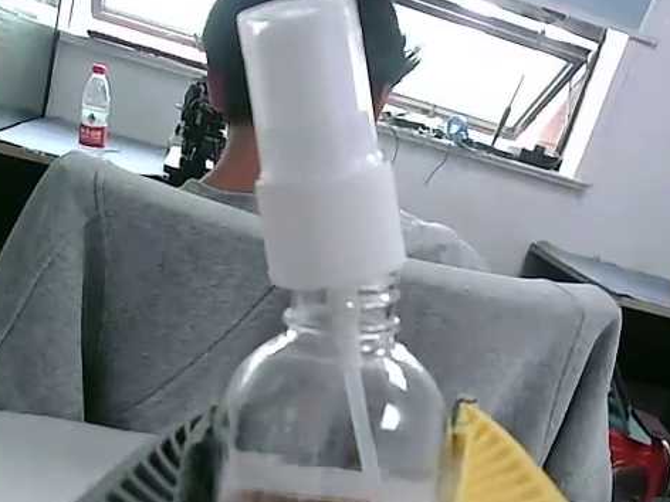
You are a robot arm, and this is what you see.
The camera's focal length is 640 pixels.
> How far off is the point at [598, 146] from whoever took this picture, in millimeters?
That's 2265 millimeters.
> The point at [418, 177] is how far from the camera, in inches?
Approximately 86.4 inches.
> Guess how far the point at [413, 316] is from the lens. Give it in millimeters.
It's roughly 468 millimeters from the lens.
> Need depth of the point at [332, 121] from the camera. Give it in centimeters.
Approximately 9.5 centimeters.
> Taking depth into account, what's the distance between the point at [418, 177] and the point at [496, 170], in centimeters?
I'd say 27.2 centimeters.
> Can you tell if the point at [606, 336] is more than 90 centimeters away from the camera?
no
